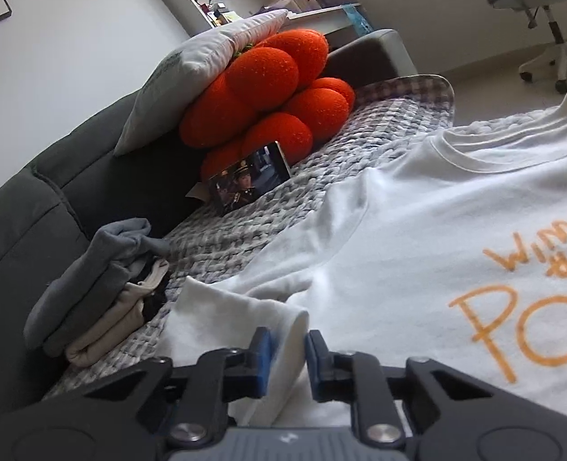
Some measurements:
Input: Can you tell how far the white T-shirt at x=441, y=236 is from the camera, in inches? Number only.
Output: 7.3
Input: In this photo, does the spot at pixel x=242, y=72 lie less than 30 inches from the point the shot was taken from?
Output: yes
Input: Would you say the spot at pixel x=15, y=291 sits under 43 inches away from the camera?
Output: yes
